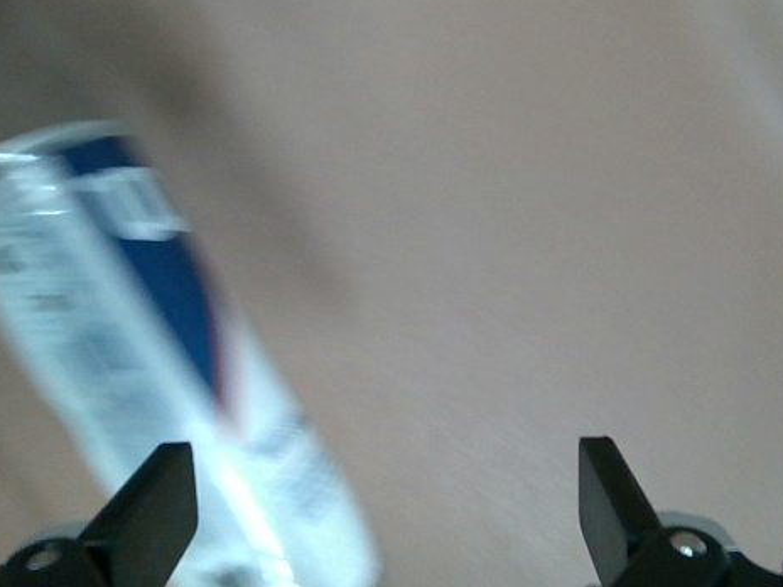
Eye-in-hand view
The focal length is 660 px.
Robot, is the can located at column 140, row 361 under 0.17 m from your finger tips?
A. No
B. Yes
B.

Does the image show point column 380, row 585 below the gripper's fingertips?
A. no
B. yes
B.

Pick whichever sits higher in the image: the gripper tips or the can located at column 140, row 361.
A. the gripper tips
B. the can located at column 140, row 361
B.

